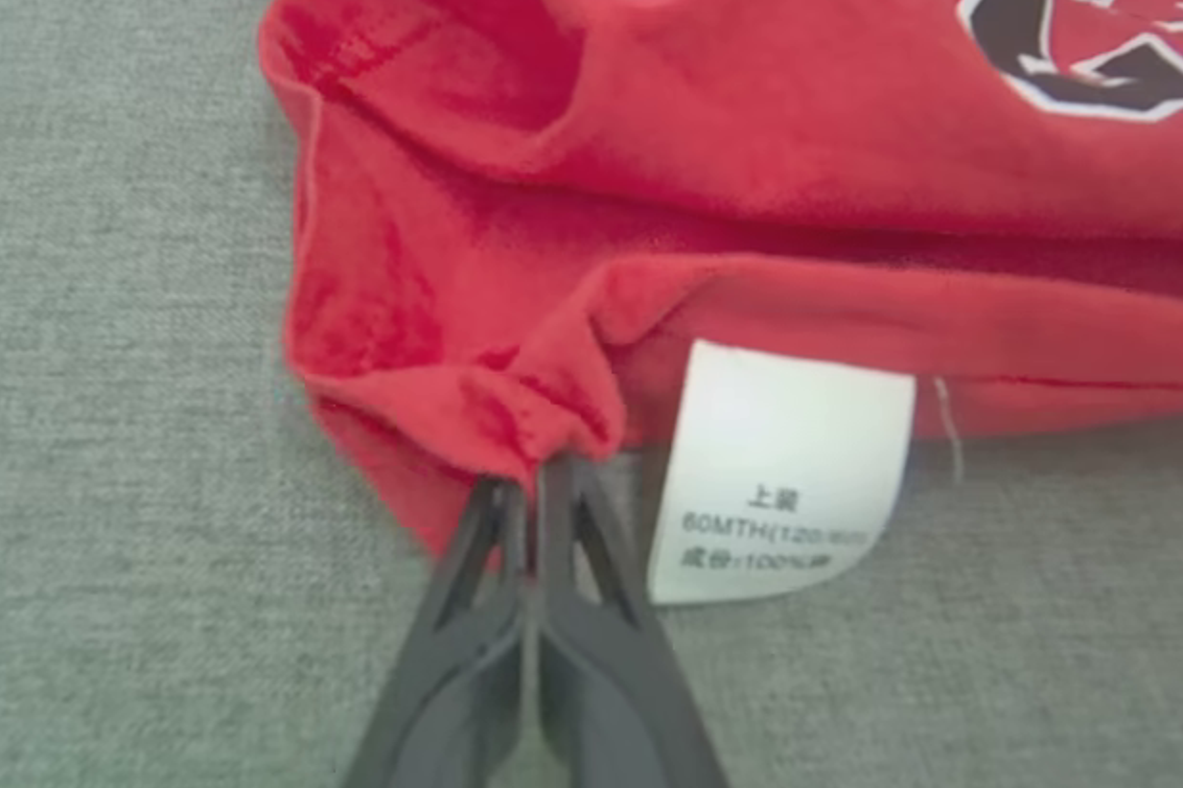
**Depth estimate for the garment at (825,114), please. Answer in centimeters. Leave out the unit.**
12.9

**Ignore everything else; how wide is the white care label at (779,466) in centimeters? Leave out the unit.**
2.9

